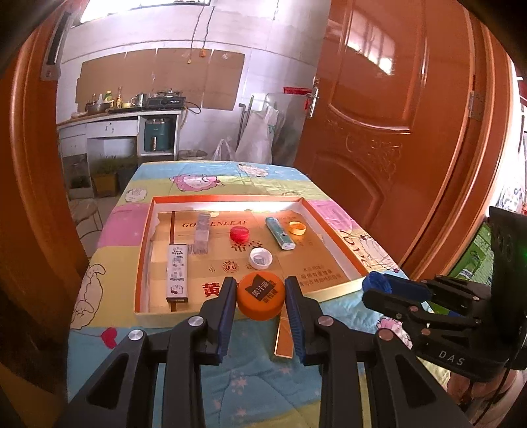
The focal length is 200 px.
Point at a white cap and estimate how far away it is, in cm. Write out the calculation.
Location: (261, 257)
Opposite edges: (249, 258), (272, 258)
Span in the image = 272 - 249 = 23 px
Real span: about 3.2 cm
Depth = focal length * real span / span in the image = 200 * 3.2 / 23 = 27.8 cm
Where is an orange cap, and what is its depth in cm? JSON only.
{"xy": [261, 299], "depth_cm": 11.2}
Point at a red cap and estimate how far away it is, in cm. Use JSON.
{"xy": [239, 234], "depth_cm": 30.4}
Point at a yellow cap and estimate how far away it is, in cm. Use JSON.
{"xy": [297, 228], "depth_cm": 36.4}
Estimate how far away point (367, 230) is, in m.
0.710
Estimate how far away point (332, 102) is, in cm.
79.6
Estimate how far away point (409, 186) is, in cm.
52.0
